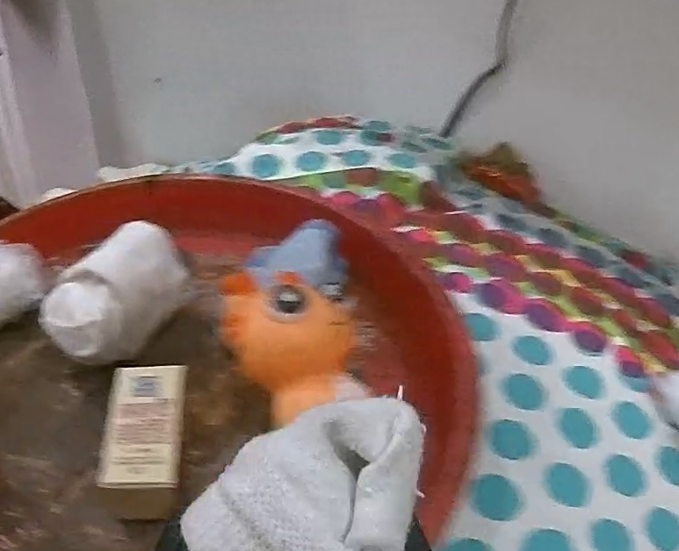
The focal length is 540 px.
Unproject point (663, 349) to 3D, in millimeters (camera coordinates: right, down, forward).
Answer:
(208, 37, 300)

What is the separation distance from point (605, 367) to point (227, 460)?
0.704 ft

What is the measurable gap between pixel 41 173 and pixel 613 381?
130.2cm

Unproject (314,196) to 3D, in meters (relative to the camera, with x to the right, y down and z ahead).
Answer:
(-0.015, -0.049, 0.332)

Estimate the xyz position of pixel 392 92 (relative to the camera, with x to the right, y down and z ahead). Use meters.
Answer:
(0.052, -0.177, 0.497)

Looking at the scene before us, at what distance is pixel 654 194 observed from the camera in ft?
1.223

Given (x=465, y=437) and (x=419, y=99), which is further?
(x=419, y=99)

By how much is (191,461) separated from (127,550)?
0.049m

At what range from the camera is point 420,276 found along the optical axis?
0.891 feet

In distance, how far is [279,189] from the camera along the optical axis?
0.337 metres

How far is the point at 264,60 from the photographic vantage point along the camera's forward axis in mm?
578

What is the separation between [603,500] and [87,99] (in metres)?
0.971

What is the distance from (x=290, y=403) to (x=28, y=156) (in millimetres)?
1312

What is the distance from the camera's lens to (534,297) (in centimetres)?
32.8

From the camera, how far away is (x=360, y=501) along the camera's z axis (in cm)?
9.0

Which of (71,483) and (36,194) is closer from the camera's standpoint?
(71,483)

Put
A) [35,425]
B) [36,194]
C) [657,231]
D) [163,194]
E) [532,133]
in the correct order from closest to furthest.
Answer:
[35,425] < [163,194] < [657,231] < [532,133] < [36,194]

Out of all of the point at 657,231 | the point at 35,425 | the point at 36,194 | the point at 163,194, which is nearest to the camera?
the point at 35,425

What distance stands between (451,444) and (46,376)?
0.670 feet

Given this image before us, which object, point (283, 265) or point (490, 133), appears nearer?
point (283, 265)

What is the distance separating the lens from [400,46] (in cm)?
46.8

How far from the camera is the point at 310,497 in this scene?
88 mm

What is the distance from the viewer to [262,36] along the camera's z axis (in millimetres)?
563
